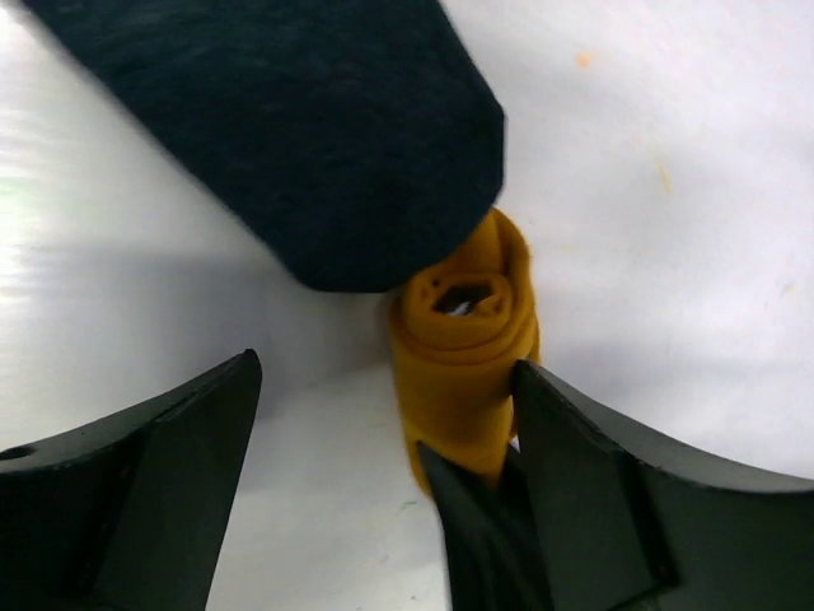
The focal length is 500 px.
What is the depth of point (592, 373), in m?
0.23
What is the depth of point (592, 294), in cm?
21.3
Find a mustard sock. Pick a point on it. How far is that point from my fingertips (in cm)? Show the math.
Where the fingertips would meet: pixel (385, 368), depth ≈ 14.9 cm
Mustard sock: pixel (462, 318), depth ≈ 14.3 cm
Ahead = object depth - fingertip depth = 14.3 - 14.9 = -0.6 cm
Right of the fingertips ≈ 2.2 cm
Down from the fingertips ≈ -1.5 cm
Distance = √(ahead² + right² + down²) = √((-0.6)² + 2.2² + (-1.5)²) = 2.7 cm
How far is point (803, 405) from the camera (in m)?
0.36
